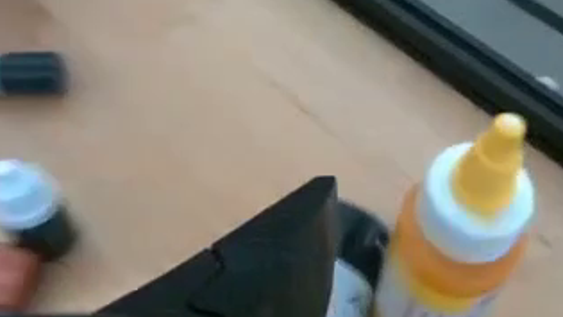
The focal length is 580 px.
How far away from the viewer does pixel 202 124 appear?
273mm

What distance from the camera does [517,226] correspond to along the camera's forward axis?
0.132 meters

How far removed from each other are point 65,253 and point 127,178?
0.037 m

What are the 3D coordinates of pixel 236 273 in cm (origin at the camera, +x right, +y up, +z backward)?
(-0.5, -1.3, -7.1)

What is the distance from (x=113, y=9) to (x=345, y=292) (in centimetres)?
20.4

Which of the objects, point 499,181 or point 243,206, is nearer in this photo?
point 499,181

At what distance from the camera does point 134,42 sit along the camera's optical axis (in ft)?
0.995

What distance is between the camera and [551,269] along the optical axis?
224 millimetres

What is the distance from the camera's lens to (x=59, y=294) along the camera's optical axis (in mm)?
232

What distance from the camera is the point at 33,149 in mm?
269

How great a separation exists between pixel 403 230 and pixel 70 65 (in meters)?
0.203

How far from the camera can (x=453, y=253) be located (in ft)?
0.453

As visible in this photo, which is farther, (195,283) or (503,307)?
(503,307)

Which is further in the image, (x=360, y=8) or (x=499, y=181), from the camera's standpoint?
(x=360, y=8)

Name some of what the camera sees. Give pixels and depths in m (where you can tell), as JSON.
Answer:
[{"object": "yellow cap", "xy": [488, 178], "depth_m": 0.124}, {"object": "dark bottle", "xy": [342, 303]}]

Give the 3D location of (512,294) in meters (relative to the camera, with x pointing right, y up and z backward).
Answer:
(0.091, -0.054, -0.220)

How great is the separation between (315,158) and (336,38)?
0.253 ft

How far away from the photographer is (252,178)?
0.256 metres
